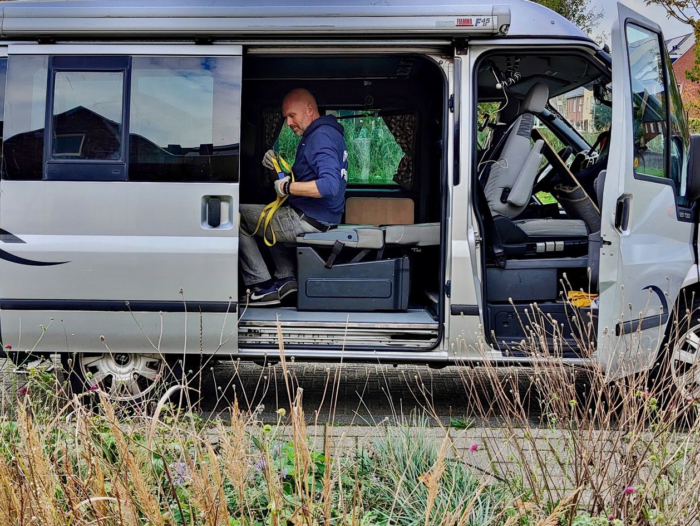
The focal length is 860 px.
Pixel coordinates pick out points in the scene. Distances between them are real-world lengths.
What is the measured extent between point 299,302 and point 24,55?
2.29 meters

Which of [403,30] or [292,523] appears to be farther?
[403,30]

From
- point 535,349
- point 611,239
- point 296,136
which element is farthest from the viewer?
point 296,136

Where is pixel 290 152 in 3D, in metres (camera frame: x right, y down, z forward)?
(-0.52, -0.96, 7.43)

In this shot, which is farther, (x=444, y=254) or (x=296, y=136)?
(x=296, y=136)

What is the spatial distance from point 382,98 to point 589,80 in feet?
5.79

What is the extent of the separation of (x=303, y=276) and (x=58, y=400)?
2.05m

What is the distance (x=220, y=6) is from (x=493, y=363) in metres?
2.63

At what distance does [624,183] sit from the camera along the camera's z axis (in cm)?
464

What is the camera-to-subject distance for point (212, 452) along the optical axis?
2.17 metres

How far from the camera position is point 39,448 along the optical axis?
212 centimetres

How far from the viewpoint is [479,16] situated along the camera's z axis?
481 centimetres

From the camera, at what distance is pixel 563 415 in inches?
118

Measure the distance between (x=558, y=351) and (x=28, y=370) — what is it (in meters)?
2.60

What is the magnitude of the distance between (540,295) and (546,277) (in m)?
0.12

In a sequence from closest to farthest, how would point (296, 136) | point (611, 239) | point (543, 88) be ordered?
point (611, 239) < point (543, 88) < point (296, 136)

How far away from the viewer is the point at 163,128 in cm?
488

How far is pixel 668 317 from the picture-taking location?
5036 millimetres

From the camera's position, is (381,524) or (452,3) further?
(452,3)

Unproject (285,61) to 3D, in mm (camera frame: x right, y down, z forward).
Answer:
(-488, -1523, 6437)

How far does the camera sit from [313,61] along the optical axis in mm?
6412

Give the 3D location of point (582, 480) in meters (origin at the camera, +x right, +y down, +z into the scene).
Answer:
(0.69, 0.65, 2.62)

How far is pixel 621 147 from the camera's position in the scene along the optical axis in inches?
183
